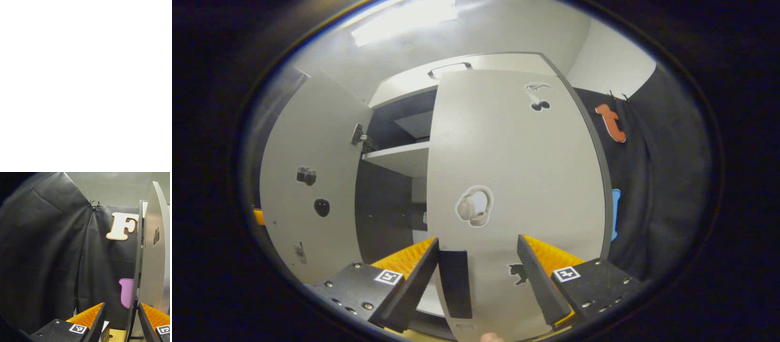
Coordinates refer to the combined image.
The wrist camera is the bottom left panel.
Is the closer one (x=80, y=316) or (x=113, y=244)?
(x=80, y=316)

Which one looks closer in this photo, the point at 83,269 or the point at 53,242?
the point at 53,242

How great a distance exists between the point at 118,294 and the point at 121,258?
1.008 ft

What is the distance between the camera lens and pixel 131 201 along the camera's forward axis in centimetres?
144.7

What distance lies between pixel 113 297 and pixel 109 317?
0.699 ft

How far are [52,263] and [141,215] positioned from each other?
0.52 m

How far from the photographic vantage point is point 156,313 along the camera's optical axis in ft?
0.23

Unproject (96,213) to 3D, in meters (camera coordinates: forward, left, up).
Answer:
(0.859, -0.078, 0.498)

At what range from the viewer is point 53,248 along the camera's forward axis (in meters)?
0.49

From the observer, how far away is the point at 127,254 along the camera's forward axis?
63.5 centimetres

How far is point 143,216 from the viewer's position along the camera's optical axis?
1.138 feet

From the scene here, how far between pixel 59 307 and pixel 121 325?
0.51 meters

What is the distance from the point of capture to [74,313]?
0.58 meters

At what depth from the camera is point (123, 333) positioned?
48.8 centimetres

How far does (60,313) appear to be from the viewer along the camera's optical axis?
19.62 inches

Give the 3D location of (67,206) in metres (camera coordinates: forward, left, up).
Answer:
(0.534, 0.147, 0.358)

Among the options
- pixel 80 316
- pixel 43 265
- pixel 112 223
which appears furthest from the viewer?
pixel 112 223
